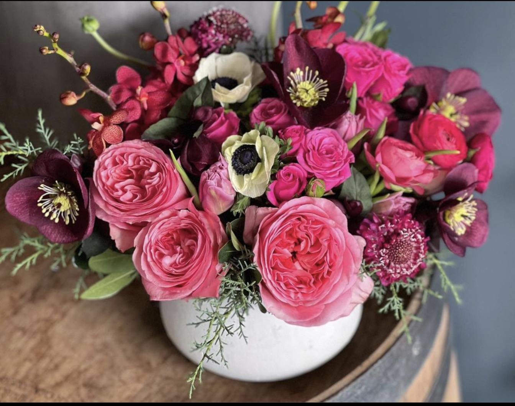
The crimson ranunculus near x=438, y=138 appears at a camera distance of 59cm.
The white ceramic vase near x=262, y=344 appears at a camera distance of 63cm.
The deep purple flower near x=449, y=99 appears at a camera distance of 66cm.
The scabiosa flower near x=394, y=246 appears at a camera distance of 56cm.
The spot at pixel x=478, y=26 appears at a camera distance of 84cm.
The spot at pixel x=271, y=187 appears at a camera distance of 54cm.
